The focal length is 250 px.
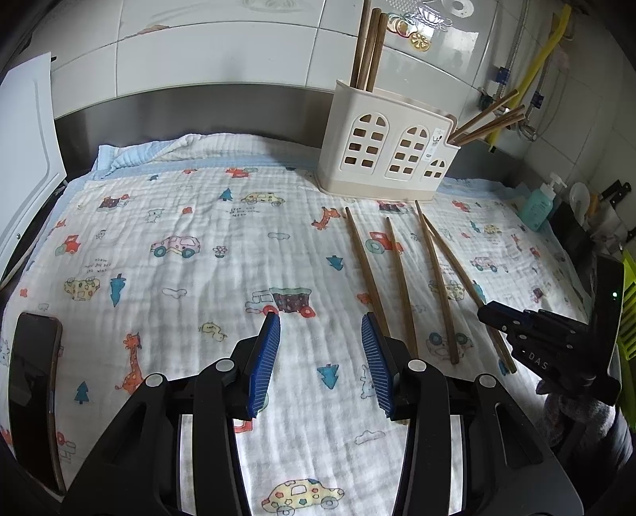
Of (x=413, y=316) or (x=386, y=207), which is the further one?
(x=386, y=207)

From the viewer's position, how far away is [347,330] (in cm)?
18.6

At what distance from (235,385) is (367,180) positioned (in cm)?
28.7

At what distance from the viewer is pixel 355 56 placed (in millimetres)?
180

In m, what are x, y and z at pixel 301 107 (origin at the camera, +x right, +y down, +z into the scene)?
(-0.031, -0.230, 0.328)

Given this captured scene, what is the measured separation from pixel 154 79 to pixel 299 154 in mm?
285

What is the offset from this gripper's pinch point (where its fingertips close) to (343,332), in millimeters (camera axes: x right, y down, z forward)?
(18, 24, 53)

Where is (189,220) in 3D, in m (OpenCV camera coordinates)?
(-0.137, -0.037, 0.228)

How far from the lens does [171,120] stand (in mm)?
286

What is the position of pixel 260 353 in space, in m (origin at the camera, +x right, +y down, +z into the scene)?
(-0.023, 0.036, 0.086)

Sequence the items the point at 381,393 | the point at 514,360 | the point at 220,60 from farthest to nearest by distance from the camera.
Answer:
the point at 220,60 > the point at 514,360 > the point at 381,393

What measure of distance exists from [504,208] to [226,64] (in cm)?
63.7

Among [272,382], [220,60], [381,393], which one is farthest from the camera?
[220,60]

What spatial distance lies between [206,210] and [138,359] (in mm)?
170

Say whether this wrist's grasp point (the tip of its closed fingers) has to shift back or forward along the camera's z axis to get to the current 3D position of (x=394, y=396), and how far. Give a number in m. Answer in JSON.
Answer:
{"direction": "back", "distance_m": 0.064}

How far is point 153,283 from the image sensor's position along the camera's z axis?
17.1cm

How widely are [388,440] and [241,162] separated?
0.363m

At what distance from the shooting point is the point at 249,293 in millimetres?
188

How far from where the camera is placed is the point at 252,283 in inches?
7.72

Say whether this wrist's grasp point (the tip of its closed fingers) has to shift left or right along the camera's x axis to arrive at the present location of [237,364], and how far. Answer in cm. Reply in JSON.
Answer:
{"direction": "left", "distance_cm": 2.9}

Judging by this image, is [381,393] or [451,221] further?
[451,221]

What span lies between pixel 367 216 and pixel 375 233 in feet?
0.103

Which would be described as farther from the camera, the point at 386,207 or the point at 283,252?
the point at 386,207

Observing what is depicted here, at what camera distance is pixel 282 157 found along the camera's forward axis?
1.139ft

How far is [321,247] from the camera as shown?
24.1 cm

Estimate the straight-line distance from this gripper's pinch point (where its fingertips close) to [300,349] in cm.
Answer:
5.0

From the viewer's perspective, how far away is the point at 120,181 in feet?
0.823
